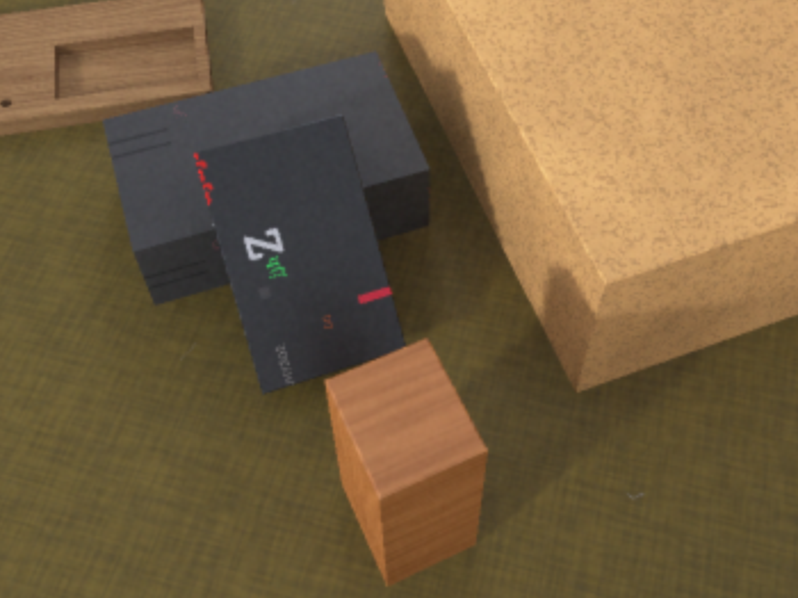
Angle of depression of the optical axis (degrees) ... 59
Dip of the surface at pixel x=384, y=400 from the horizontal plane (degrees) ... 0
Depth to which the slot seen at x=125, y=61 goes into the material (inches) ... 0.3
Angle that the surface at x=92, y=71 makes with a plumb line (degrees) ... 90
